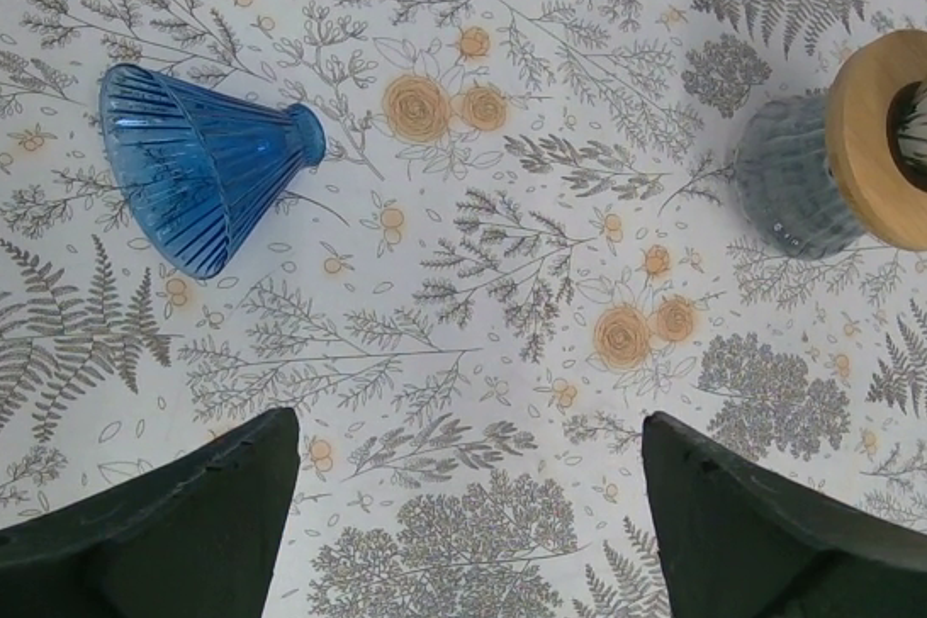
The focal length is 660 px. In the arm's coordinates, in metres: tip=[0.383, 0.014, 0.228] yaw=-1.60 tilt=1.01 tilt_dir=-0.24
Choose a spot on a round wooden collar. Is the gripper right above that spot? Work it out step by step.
Round wooden collar: pixel (907, 214)
Going straight down, the gripper lands at: (339, 416)
Offset right in the image ~ 0.276 m
Offset up in the image ~ 0.110 m
Image right, in the arm's axes = (cos(yaw), sin(yaw)) = (cos(-1.60), sin(-1.60)) = (-0.029, -1.000)
Image up, in the arm's axes = (-sin(yaw), cos(yaw)) = (1.000, -0.029)
Move = offset right * image right + offset up * image up = 0.276 * (-0.029, -1.000) + 0.110 * (1.000, -0.029) = (0.102, -0.279) m
New position = tip + move = (0.383, 0.014) + (0.102, -0.279) = (0.485, -0.265) m
Length of the move = sqrt(0.102**2 + (-0.279)**2) = 0.297 m
Lined up (within 0.02 m)? 0.297 >= 0.02, so no
